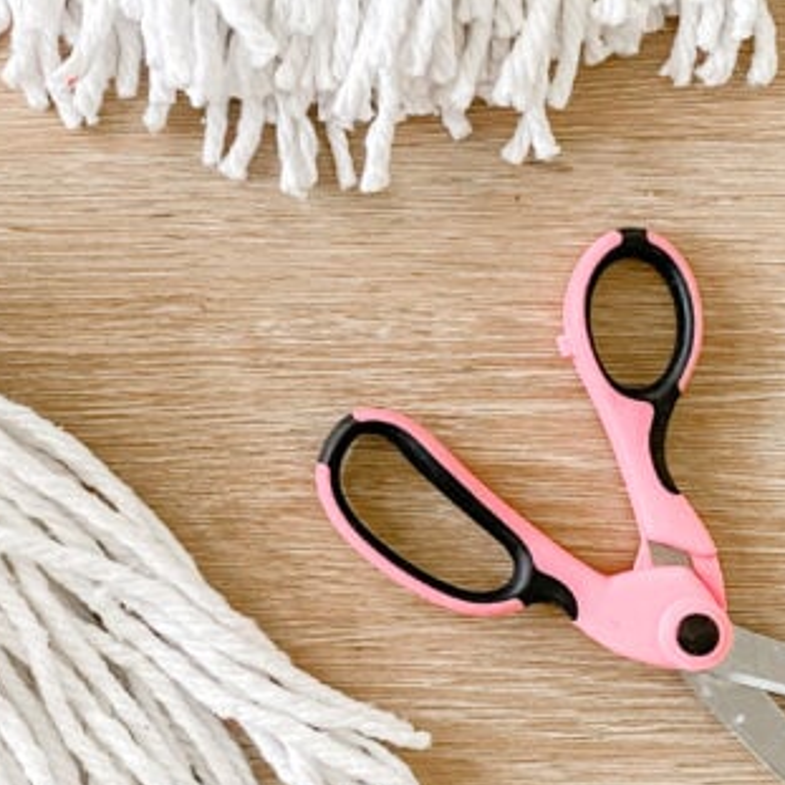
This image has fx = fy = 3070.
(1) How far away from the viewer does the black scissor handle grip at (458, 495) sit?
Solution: 0.911 m
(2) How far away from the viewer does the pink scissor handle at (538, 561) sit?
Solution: 0.910 m
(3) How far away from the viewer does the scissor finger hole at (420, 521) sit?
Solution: 0.934 m
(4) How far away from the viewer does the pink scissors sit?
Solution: 0.918 m
